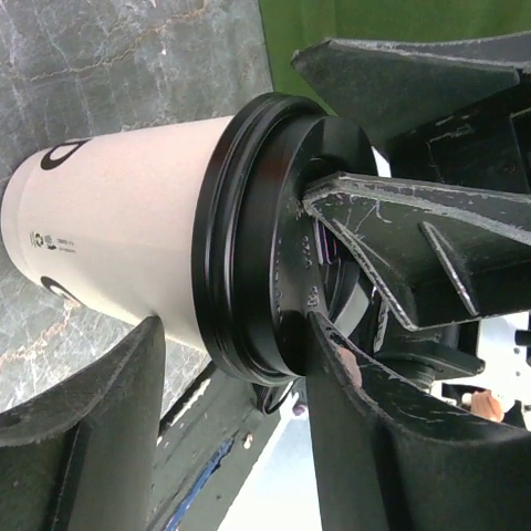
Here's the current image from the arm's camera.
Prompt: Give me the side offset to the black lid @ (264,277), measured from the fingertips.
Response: right by 8 millimetres

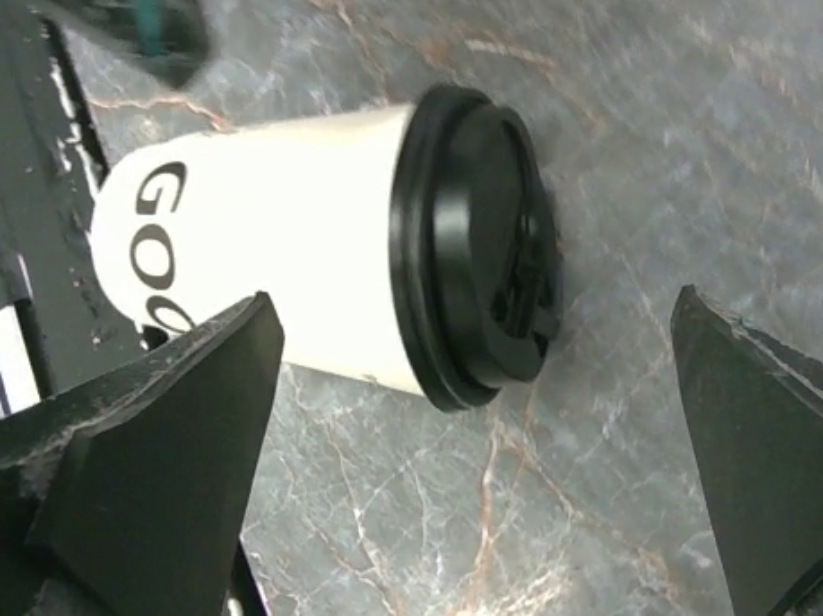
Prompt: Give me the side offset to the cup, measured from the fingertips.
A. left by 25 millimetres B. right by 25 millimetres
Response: A

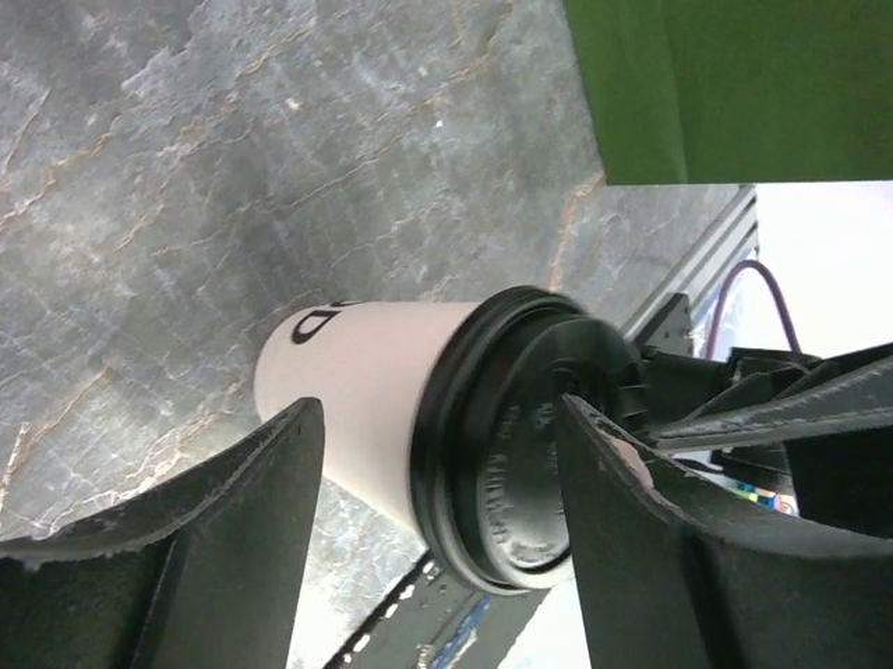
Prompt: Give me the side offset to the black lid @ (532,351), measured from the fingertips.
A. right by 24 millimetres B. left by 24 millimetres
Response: A

